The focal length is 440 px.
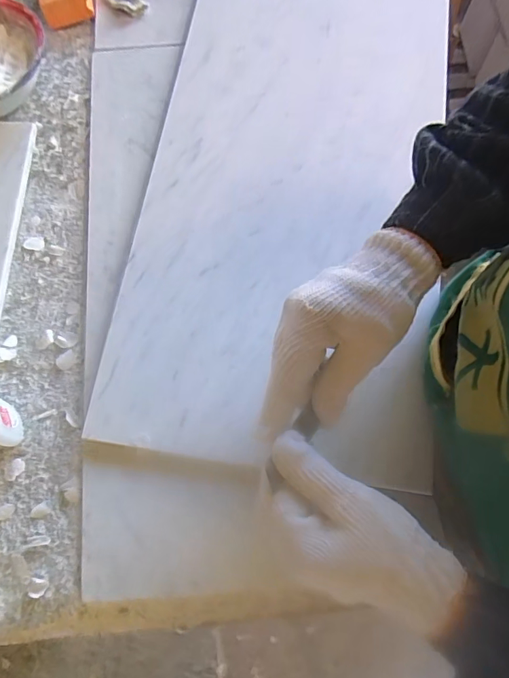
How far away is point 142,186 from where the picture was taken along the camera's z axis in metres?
0.496

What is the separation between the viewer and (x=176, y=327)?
0.413 meters

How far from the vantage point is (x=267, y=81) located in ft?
1.766

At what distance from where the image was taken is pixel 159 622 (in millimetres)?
343

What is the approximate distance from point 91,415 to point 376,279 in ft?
0.851

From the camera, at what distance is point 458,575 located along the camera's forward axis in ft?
0.814

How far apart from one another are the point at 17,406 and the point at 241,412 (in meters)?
0.210

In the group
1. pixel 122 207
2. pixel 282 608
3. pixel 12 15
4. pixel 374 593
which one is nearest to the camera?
pixel 374 593

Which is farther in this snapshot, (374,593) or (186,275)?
(186,275)

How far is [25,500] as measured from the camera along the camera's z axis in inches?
14.50

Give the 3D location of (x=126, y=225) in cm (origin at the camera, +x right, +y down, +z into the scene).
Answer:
(-13.5, -11.5, 47.5)

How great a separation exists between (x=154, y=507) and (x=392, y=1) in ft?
2.142

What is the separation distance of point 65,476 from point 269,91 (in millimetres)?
463

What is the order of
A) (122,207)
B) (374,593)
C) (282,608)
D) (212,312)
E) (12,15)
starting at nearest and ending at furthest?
(374,593) → (282,608) → (212,312) → (122,207) → (12,15)

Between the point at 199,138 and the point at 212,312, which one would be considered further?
the point at 199,138

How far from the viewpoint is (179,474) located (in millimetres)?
377

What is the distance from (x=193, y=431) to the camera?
1.247 feet

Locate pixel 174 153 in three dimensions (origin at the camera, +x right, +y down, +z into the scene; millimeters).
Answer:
(-87, -195, 496)

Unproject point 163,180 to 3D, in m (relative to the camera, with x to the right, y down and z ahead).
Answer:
(-0.096, -0.162, 0.480)

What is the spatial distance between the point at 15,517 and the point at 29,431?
75 mm

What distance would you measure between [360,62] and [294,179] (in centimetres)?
19.0

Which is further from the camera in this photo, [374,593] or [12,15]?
[12,15]

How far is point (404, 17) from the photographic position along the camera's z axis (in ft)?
1.950
